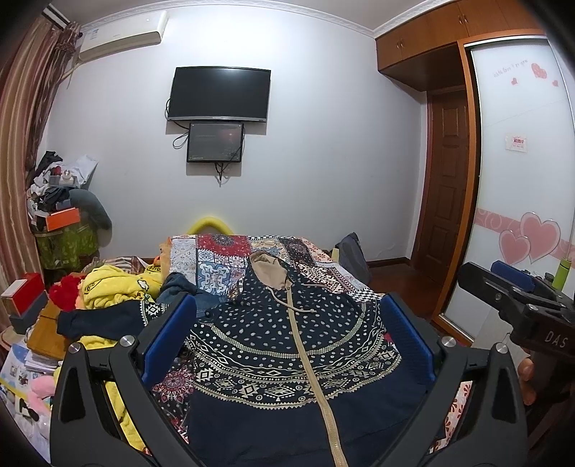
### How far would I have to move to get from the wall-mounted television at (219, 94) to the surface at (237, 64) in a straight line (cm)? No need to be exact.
I'd say 32 cm.

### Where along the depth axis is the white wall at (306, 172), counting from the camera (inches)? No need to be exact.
It's about 67 in away.

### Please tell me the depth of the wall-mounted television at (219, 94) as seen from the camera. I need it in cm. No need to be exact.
The depth is 127 cm.

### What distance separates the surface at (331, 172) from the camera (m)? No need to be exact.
1.77 m, roughly.

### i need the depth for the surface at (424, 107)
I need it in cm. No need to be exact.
I'd estimate 182 cm.

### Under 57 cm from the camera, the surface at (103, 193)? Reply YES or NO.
NO

